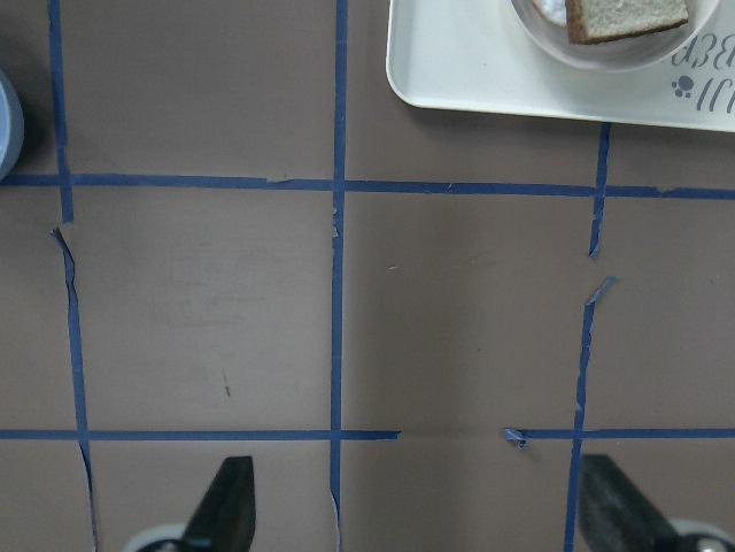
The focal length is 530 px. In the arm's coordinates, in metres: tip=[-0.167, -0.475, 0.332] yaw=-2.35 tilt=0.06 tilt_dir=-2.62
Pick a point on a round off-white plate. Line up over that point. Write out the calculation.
Round off-white plate: pixel (626, 54)
Going straight down, the gripper lands at: (366, 293)
Error right in the picture ≈ 0.230 m
Error up in the picture ≈ 0.208 m
Picture right, in the arm's axes = (cos(yaw), sin(yaw)) = (cos(-2.35), sin(-2.35)) = (-0.703, -0.711)
Picture up, in the arm's axes = (-sin(yaw), cos(yaw)) = (0.711, -0.703)
Move = error right × picture right + error up × picture up = 0.230 × (-0.703, -0.711) + 0.208 × (0.711, -0.703) = (-0.014, -0.310) m
Target = tip + move = (-0.167, -0.475) + (-0.014, -0.310) = (-0.181, -0.785) m
Distance to move = √((-0.014)² + (-0.310)²) = 0.310 m
Lined up before moving (within 0.02 m)? 0.310 ≥ 0.02, so no
